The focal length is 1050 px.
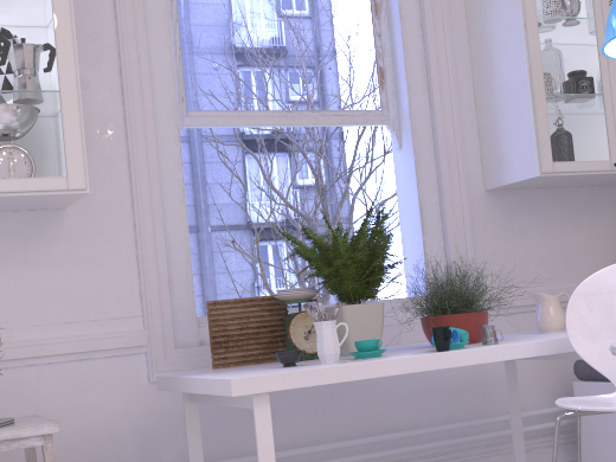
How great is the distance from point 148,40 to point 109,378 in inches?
50.2

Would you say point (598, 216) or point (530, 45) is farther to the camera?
point (598, 216)

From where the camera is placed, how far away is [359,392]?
4.18 meters

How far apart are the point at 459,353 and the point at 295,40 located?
1.75 meters

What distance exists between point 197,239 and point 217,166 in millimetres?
559

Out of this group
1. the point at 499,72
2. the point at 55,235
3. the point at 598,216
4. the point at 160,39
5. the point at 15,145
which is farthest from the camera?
the point at 598,216

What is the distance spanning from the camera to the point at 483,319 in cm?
359

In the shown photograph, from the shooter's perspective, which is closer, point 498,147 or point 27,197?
point 27,197

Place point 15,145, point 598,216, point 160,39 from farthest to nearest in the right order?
point 598,216 → point 160,39 → point 15,145

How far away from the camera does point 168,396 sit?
3.86 meters

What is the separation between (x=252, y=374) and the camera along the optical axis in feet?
9.79

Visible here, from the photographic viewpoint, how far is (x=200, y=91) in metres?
4.20

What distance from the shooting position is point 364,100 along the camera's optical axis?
14.8ft

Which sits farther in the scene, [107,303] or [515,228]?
[515,228]

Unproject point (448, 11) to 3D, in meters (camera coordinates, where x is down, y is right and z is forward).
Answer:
(-0.94, 0.61, 4.54)

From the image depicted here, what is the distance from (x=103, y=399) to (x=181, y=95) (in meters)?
1.23

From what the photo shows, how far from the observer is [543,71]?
4238 millimetres

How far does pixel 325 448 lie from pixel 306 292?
0.75 meters

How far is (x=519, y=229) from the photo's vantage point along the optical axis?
4.59 metres

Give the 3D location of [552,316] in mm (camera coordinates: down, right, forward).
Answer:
(316, 899, 3824)

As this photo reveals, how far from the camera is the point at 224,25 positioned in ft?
14.0

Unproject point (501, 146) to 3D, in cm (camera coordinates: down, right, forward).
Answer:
(-36, 81, 440)

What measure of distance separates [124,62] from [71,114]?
0.56 metres
